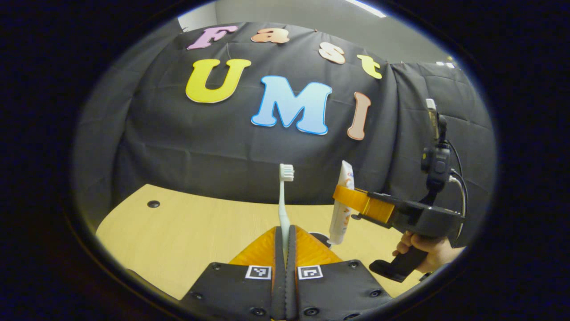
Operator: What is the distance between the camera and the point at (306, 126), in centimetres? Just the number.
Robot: 73.6
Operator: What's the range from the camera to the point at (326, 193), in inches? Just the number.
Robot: 32.9
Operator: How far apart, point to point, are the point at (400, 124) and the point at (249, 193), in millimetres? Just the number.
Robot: 1255
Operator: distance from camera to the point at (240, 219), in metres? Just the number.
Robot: 0.487
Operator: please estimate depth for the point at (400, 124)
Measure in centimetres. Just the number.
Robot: 81.6
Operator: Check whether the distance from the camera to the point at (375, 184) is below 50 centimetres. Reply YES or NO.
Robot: NO
